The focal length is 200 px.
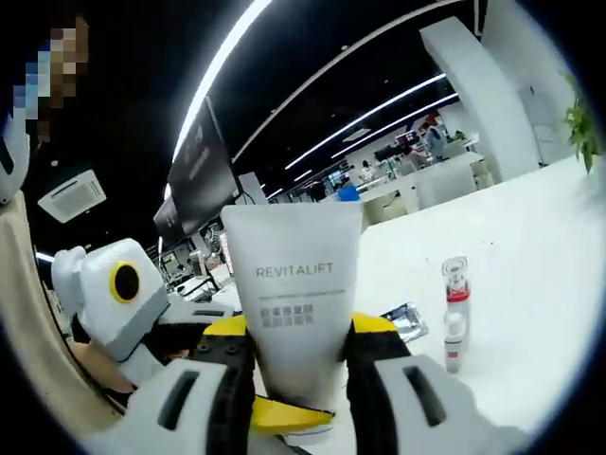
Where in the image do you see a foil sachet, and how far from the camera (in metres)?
(404, 319), 0.359 metres

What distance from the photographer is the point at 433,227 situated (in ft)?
2.364

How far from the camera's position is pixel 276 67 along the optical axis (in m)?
1.916

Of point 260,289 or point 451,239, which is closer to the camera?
point 260,289

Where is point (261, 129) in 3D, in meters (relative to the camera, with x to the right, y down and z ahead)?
(-0.725, -1.788, 3.303)

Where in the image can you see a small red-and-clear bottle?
(455, 313)

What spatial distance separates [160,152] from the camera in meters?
2.159

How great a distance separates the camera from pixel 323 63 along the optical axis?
206.6cm

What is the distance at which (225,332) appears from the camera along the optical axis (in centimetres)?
8.2

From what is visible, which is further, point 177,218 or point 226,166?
point 177,218

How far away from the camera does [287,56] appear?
5.789ft

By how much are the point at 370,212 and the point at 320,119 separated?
7.679 feet

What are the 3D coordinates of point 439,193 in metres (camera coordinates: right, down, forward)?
(0.862, -0.204, 1.009)

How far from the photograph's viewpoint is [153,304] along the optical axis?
0.355 ft

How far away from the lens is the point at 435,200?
103.9 centimetres

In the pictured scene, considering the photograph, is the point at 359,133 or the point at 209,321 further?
the point at 359,133

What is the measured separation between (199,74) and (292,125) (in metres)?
2.522

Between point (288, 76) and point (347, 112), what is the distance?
2183 mm

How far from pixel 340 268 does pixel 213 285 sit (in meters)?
1.539

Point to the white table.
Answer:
(531, 284)
